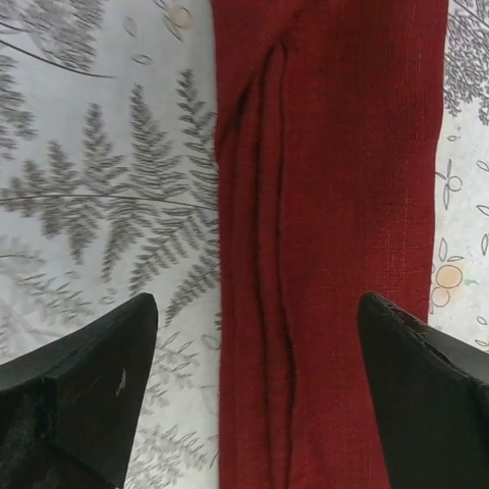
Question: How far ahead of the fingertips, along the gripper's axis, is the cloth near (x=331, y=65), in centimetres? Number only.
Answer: 7.4

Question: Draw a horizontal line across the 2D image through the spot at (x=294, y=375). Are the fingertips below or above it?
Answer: above

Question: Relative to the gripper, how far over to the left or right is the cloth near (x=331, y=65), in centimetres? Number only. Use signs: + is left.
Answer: -2.8

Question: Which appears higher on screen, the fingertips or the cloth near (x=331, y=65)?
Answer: the cloth near (x=331, y=65)

